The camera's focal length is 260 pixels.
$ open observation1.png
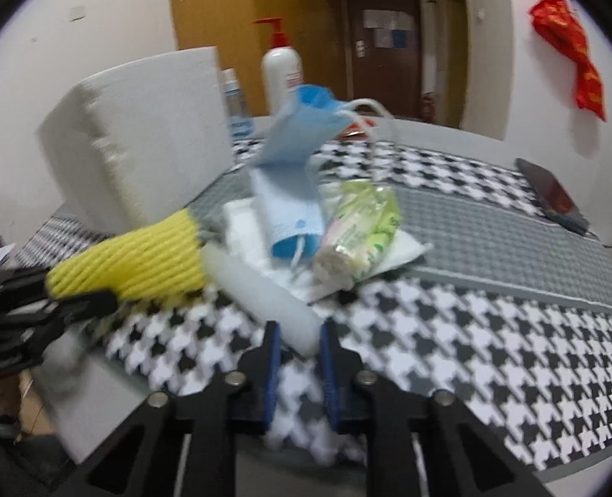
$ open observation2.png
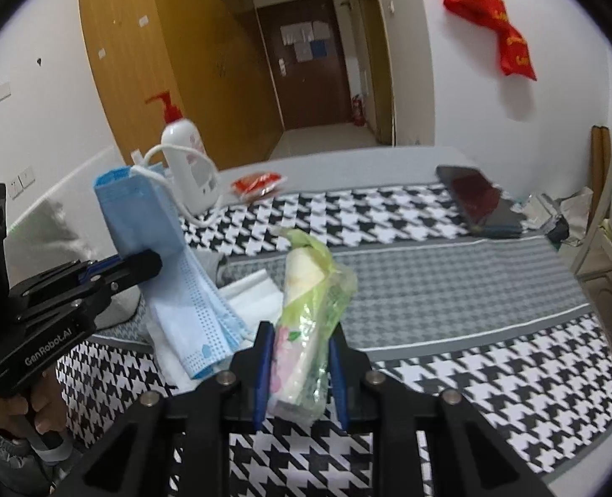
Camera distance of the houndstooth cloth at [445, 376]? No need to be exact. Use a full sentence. The camera sees the houndstooth cloth at [445, 376] at a depth of 14 centimeters.
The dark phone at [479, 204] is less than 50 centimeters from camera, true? Yes.
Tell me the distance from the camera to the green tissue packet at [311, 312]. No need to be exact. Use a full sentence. From the lens, the green tissue packet at [311, 312] is about 10 centimeters away.
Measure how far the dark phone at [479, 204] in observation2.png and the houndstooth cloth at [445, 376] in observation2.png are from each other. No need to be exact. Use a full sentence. In the real scene, the dark phone at [479, 204] in observation2.png and the houndstooth cloth at [445, 376] in observation2.png are separated by 21 centimeters, point to point.
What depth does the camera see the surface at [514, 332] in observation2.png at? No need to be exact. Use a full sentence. From where the picture was taken, the surface at [514, 332] in observation2.png is about 14 centimeters away.
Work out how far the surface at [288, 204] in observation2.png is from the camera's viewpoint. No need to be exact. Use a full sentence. Along the camera's viewing axis, the surface at [288, 204] in observation2.png is 34 centimeters out.
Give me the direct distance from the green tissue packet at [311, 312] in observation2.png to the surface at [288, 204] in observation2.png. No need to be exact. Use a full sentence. The green tissue packet at [311, 312] in observation2.png and the surface at [288, 204] in observation2.png sit about 25 centimeters from each other.
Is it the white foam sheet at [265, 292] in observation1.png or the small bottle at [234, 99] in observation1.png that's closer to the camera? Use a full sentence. Measured from the camera, the closer of the white foam sheet at [265, 292] in observation1.png and the small bottle at [234, 99] in observation1.png is the white foam sheet.
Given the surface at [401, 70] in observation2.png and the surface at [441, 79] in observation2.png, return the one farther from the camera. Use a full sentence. As for the surface at [401, 70] in observation2.png and the surface at [441, 79] in observation2.png, the farther away is the surface at [401, 70] in observation2.png.
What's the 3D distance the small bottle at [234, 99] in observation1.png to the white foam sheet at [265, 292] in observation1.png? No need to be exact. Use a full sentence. The vector from the small bottle at [234, 99] in observation1.png to the white foam sheet at [265, 292] in observation1.png has a length of 38 centimeters.
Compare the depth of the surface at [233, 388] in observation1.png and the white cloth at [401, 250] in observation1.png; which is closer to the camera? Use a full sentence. Out of the surface at [233, 388] in observation1.png and the white cloth at [401, 250] in observation1.png, closest to the camera is the surface at [233, 388] in observation1.png.
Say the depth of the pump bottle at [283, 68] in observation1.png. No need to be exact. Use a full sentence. The pump bottle at [283, 68] in observation1.png lies at roughly 29 centimeters from the camera.
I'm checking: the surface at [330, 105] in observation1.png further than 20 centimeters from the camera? No.
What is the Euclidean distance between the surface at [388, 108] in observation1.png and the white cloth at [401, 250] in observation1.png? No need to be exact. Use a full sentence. The Euclidean distance from the surface at [388, 108] in observation1.png to the white cloth at [401, 250] in observation1.png measures 381 centimeters.
